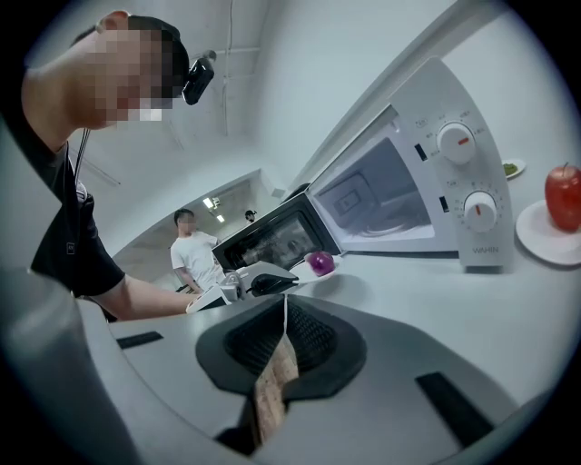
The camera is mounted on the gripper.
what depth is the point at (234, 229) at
Approx. 4.35 metres.
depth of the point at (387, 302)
Approx. 0.18 metres.
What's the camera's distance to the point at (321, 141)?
Approx. 1.34 metres.
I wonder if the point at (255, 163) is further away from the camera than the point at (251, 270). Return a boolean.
True
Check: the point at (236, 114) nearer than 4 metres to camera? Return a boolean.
True
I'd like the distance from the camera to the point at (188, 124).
Approx. 1.75 metres.
